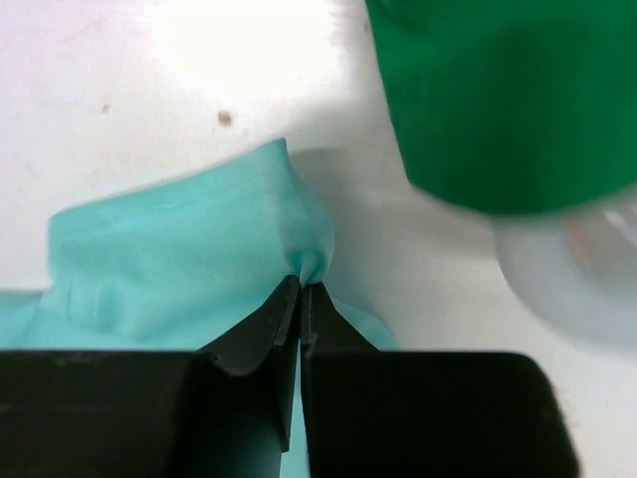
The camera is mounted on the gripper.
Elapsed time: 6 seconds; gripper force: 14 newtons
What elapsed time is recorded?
6 seconds
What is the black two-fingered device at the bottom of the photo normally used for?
It is normally used for grasping and holding objects.
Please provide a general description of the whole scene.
A black two-fingered gripper is pinching a piece of teal fabric above a pale surface. A dark green item extends in from the upper right, with a whitish, translucent-looking object partly visible beneath it. A few small brownish specks are visible on the surface.
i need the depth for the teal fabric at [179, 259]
0.19 m
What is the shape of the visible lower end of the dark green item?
Broad with rounded corners
